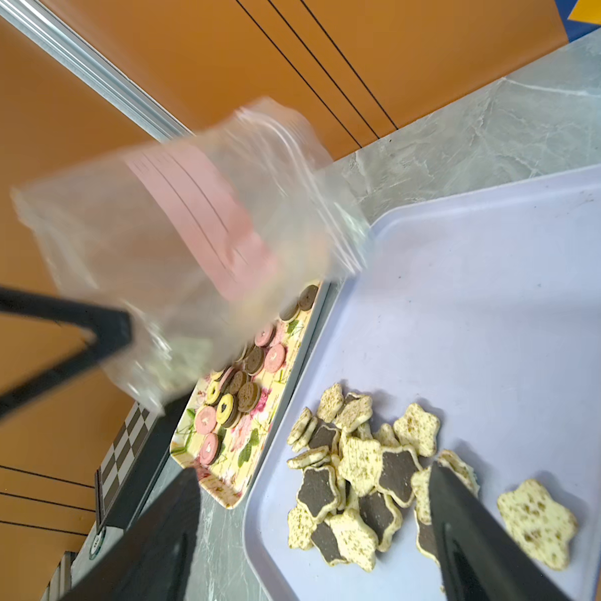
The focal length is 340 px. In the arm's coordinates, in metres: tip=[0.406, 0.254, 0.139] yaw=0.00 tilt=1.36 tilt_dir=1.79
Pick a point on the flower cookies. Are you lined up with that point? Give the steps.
Flower cookies: at (364, 464)
Spot straight below the gripper: (503, 557)
Error right in the image ≈ -0.059 m
Error up in the image ≈ 0.049 m
Image right, in the arm's axes = (cos(yaw), sin(yaw)) = (cos(0.00), sin(0.00)) = (1.000, 0.000)
Image up, in the arm's axes = (-sin(yaw), cos(yaw)) = (0.000, 1.000)
Move = error right × image right + error up × image up = -0.059 × (1.000, 0.000) + 0.049 × (0.000, 1.000) = (-0.059, 0.049) m
New position = tip + move = (0.406, 0.254) + (-0.059, 0.049) = (0.347, 0.303) m
Distance to move = √((-0.059)² + 0.049²) = 0.077 m
Lined up (within 0.02 m)? 0.077 ≥ 0.02, so no
